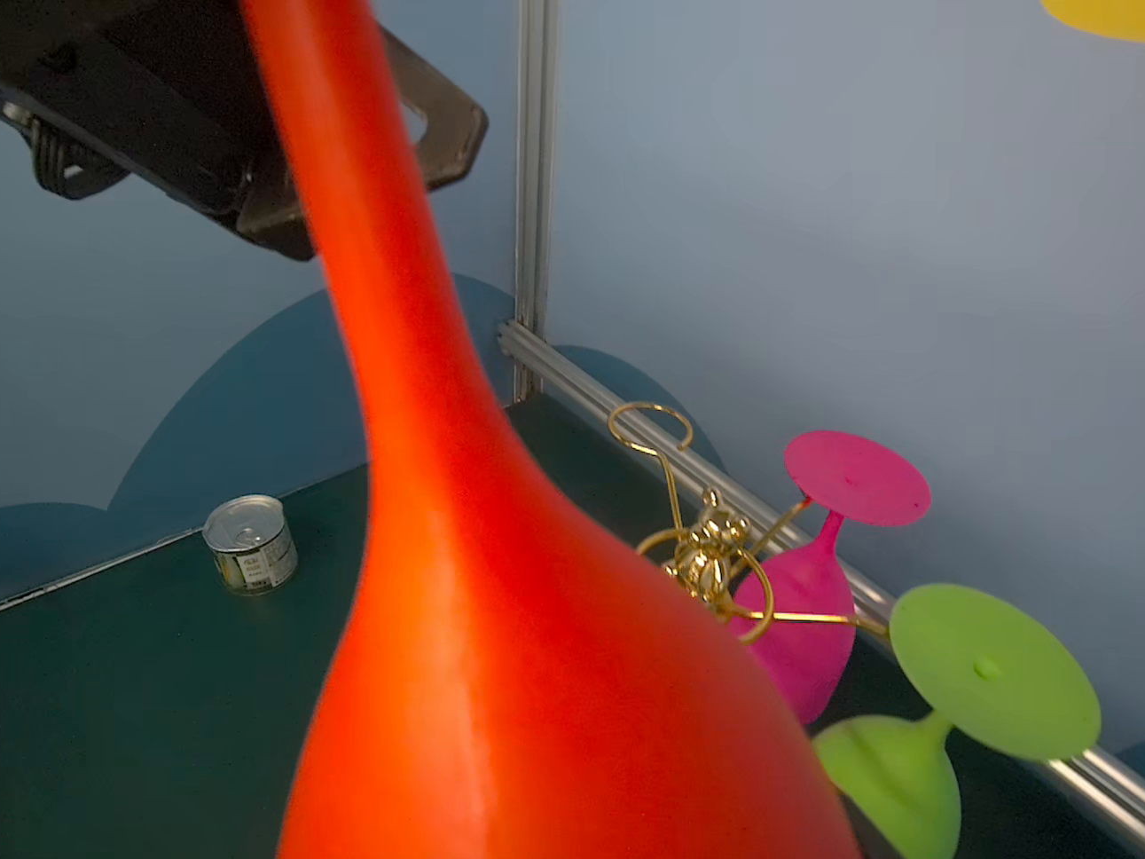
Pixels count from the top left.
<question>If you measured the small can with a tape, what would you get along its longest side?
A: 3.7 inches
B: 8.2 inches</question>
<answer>A: 3.7 inches</answer>
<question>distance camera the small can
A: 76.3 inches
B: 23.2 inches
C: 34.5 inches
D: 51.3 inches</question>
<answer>B: 23.2 inches</answer>
